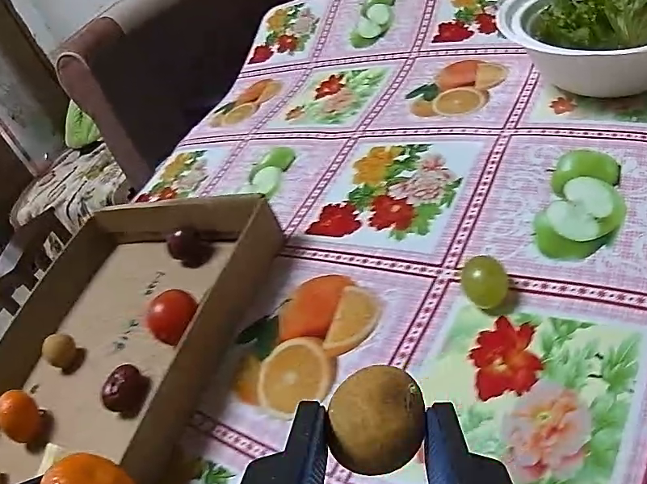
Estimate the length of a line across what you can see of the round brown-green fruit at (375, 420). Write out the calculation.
Real size ≈ 2.7 cm
Edges: (374, 365), (377, 474)
Apparent size = √((377 − 374)² + (474 − 365)²) = 109 px
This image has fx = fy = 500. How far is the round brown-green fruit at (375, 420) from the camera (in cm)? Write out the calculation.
Distance from the camera = focal length × real size ÷ apparent size = 500 × 2.7 ÷ 109 = 12.4 cm
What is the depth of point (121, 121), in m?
1.220
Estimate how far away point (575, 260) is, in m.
0.229
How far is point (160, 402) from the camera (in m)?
0.223
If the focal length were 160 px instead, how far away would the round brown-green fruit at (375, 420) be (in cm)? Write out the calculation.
Distance from the camera = focal length × real size ÷ apparent size = 160 × 2.7 ÷ 109 = 4.0 cm
